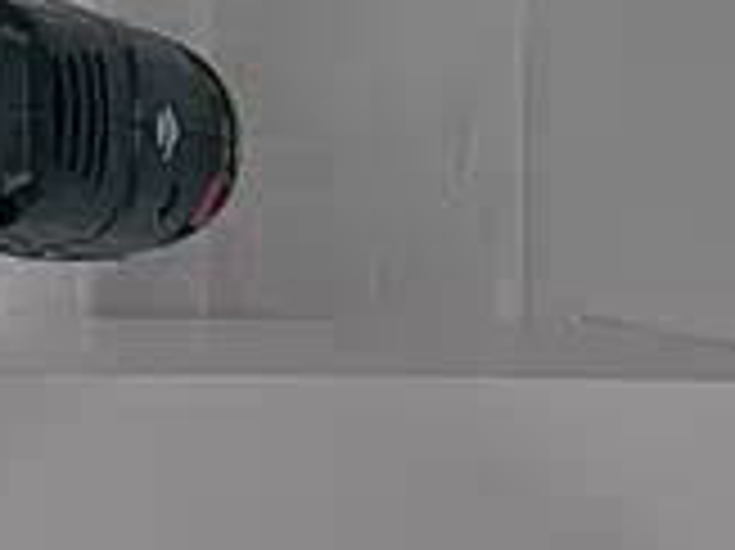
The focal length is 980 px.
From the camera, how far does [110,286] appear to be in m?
0.88

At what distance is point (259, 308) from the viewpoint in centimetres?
89.6

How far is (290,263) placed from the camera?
35.40 inches

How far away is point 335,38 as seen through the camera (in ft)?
2.97

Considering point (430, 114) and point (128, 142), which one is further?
point (430, 114)

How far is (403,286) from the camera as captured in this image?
0.91 m

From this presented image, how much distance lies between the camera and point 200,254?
0.89 metres

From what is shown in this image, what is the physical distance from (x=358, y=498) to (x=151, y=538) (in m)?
0.07

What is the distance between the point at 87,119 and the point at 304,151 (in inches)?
29.48

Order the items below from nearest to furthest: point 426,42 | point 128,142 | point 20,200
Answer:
point 20,200 < point 128,142 < point 426,42

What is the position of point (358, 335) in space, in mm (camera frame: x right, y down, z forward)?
(-7, 31, 501)

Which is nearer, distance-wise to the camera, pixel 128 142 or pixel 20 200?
pixel 20 200

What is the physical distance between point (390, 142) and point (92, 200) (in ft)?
2.48

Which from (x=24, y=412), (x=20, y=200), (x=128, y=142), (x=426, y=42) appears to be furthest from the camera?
(x=426, y=42)

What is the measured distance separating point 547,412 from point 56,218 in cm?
21.3

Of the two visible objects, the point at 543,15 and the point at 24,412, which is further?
the point at 543,15

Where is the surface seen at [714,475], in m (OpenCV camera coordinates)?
(0.110, 0.066, 0.334)

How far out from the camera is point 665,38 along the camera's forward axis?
36.80 inches

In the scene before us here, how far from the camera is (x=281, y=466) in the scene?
323 mm

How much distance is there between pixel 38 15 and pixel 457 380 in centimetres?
21.0

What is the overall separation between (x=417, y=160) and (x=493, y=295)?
0.465ft

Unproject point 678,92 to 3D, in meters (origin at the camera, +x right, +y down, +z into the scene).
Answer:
(0.271, -0.162, 0.935)

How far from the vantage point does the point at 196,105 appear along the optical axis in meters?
0.20
